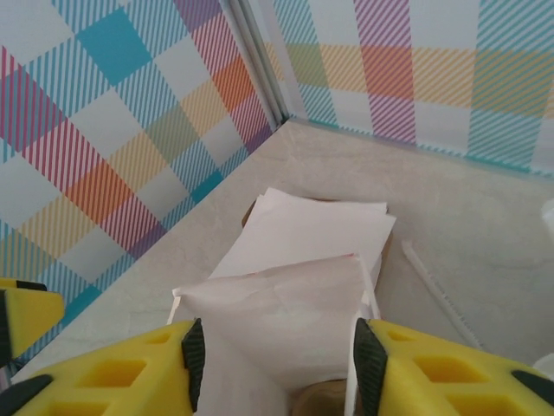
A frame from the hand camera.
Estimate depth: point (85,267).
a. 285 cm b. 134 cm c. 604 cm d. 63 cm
d

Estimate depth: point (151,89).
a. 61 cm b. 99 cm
a

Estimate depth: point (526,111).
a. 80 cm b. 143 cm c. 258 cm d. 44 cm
d

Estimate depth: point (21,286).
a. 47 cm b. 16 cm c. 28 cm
c

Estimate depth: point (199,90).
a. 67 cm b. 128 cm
a

